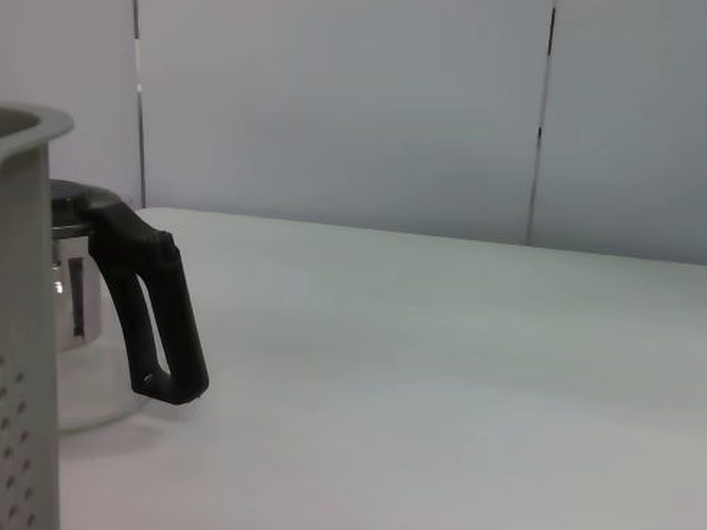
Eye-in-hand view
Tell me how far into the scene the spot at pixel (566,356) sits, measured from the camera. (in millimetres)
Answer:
~604 millimeters
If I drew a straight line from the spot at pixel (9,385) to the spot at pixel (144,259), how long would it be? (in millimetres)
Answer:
~181 millimeters
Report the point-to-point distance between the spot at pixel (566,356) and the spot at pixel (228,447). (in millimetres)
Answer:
~254 millimeters
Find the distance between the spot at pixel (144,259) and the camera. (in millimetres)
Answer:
~445 millimeters
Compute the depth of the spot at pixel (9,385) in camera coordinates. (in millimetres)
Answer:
~268 millimeters
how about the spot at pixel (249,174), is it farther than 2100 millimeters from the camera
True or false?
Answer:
False
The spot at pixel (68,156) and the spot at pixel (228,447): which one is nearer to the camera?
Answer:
The spot at pixel (228,447)
